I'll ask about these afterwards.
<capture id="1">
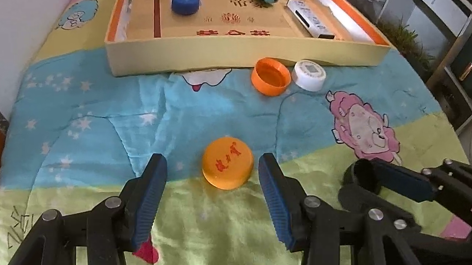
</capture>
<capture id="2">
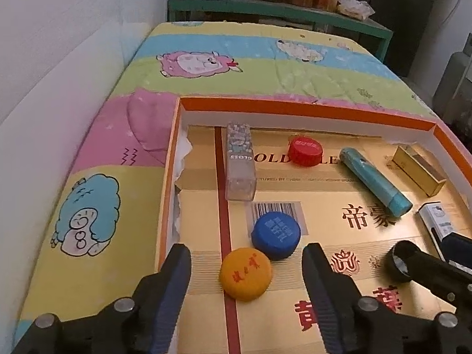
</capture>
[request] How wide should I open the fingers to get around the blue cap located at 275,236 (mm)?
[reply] 29 mm
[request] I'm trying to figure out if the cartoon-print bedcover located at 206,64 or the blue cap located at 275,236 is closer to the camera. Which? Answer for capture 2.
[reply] The blue cap
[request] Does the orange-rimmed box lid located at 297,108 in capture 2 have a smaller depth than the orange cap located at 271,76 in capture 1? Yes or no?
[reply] No
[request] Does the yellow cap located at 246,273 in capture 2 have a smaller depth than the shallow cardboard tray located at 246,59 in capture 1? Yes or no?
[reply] Yes
